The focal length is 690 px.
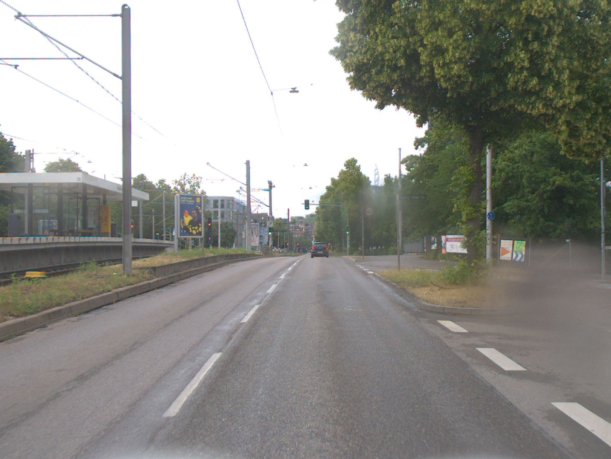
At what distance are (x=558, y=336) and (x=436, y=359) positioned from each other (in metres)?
2.97

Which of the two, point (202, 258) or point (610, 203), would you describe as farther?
point (610, 203)

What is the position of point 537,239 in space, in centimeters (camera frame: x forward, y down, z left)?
(3562, 49, -1217)

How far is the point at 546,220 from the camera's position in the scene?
1354 inches

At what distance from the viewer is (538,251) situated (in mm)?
35064

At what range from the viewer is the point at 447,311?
13037 millimetres

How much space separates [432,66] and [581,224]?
23.2 metres

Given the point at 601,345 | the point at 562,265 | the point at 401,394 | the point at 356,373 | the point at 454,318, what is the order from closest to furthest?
the point at 401,394 < the point at 356,373 < the point at 601,345 < the point at 454,318 < the point at 562,265

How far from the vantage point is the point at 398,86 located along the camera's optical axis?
1540 centimetres

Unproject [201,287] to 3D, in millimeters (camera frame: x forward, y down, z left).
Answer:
(19522, 1567, 2923)

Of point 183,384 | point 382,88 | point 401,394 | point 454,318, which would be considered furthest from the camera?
point 382,88

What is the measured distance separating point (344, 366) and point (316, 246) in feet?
184

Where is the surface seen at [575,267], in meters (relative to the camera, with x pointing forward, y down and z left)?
(32.84, 1.78, -13.08)

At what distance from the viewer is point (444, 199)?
39.0 metres

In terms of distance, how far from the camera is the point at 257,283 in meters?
21.0

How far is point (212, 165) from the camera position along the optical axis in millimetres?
55712

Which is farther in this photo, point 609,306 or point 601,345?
point 609,306

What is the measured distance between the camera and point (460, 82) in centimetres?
1465

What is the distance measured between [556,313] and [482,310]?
165 centimetres

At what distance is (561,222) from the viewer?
34.5 m

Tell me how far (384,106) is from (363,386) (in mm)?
11936

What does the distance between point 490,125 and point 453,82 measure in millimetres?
2036
